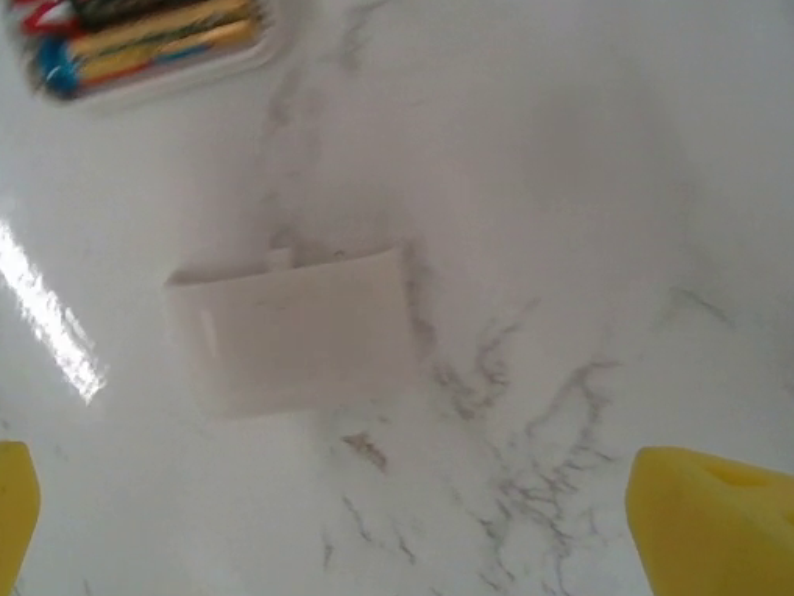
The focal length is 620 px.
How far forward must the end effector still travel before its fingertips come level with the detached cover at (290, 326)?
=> 56 millimeters
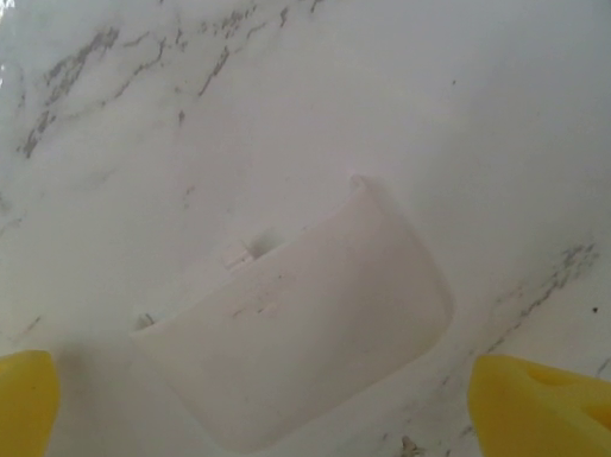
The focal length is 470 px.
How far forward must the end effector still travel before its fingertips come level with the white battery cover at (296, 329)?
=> 8 millimeters
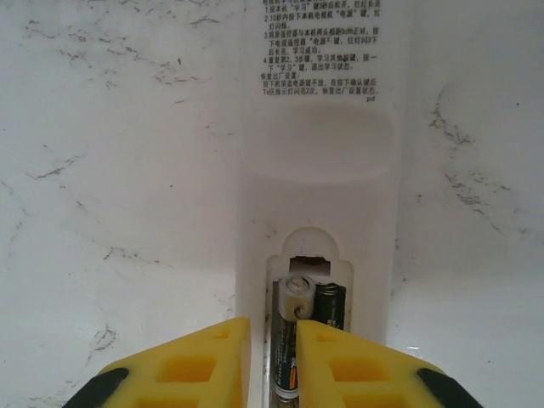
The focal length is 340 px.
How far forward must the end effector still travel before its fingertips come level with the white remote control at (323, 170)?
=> 20 millimeters
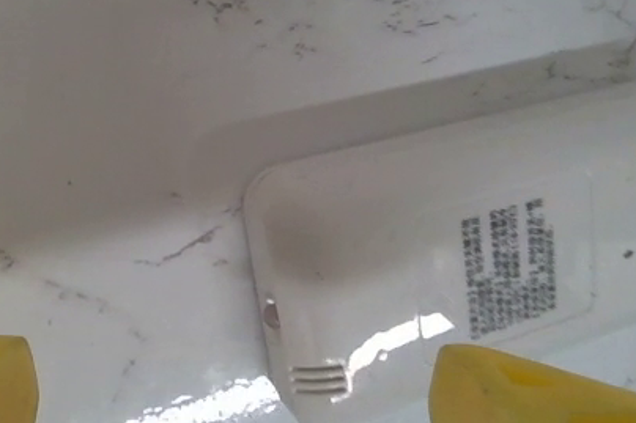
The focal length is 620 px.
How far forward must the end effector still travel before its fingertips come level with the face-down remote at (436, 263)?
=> 26 millimeters
